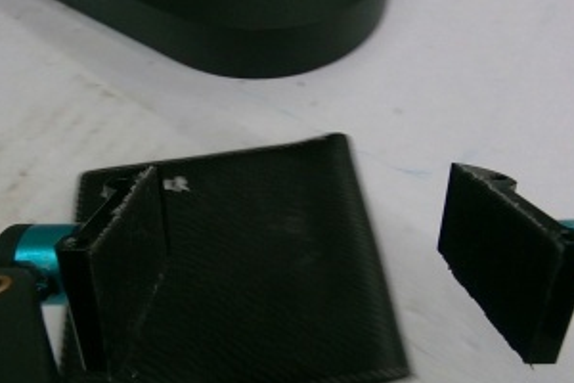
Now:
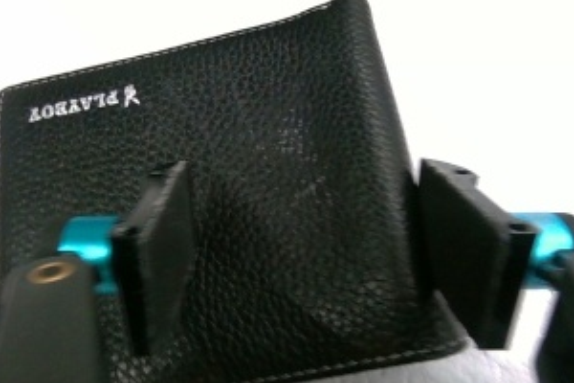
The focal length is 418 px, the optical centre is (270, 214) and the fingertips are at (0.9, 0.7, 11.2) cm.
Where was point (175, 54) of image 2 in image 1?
[215, 159]
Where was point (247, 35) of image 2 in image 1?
[268, 151]
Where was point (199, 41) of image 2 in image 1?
[234, 151]
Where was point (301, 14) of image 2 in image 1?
[304, 140]
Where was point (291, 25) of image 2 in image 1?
[298, 148]
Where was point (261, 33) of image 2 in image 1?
[277, 151]
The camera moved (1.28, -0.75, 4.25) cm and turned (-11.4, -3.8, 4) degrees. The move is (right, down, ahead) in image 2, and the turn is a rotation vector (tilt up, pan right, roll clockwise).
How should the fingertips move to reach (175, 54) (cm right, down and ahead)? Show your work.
Match in image 1: (215, 159)
Lens distortion: small
Corrected for the turn = (215, 159) rotated by (11.4, 3.8, -4) degrees = (234, 75)
Shift in x = 234 − 175 = 59 px
Pixels from centre = 234 − 270 = -36 px
Depth = (focal length × move right − pixels from centre × move ahead) / shift = (418 × 1.28 − (-36) × 4.25) / 59 = (535.04 − (-153)) / 59 = 688.04 / 59 = 11.7 cm
Right of the camera = (x − centre x) × depth / focal length = (175 − 270) × 11.7 / 418 = -2.7 cm
Down from the camera = (y − centre y) × depth / focal length = (54 − 214) × 11.7 / 418 = -4.5 cm
Offset = (right, down, depth) − fingertips = (-2.7, -4.5, 11.7) − (0.9, 0.7, 11.2) = (-3.6, -5.2, 0.5) cm
If I closed now, would that point be between the fingertips? no
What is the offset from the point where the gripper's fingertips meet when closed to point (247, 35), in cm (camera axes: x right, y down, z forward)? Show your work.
Match in image 1: (268, 151)
Lens distortion: small
Corrected for the turn = (268, 151) rotated by (11.4, 3.8, -4) degrees = (289, 61)
Shift in x = 289 − 247 = 42 px
Pixels from centre = 289 − 270 = 19 px
Depth = (focal length × move right − pixels from centre × move ahead) / shift = (418 × 1.28 − 19 × 4.25) / 42 = (535.04 − 80.75) / 42 = 454.29 / 42 = 10.8 cm
Right of the camera = (x − centre x) × depth / focal length = (247 − 270) × 10.8 / 418 = -0.6 cm
Down from the camera = (y − centre y) × depth / focal length = (35 − 214) × 10.8 / 418 = -4.6 cm
Offset = (right, down, depth) − fingertips = (-0.6, -4.6, 10.8) − (0.9, 0.7, 11.2) = (-1.5, -5.3, -0.4) cm
If I closed now, would that point be between the fingertips? no
